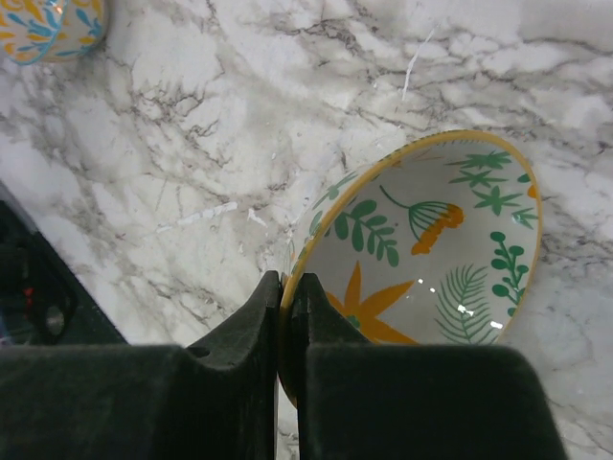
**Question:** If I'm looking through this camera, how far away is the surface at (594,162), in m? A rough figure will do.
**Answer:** The surface at (594,162) sits about 0.17 metres away.

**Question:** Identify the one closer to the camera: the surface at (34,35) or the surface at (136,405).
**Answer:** The surface at (136,405) is in front.

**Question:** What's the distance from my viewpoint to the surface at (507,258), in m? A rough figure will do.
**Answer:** 0.18 metres or so.

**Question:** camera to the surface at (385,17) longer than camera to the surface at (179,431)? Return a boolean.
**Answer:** true

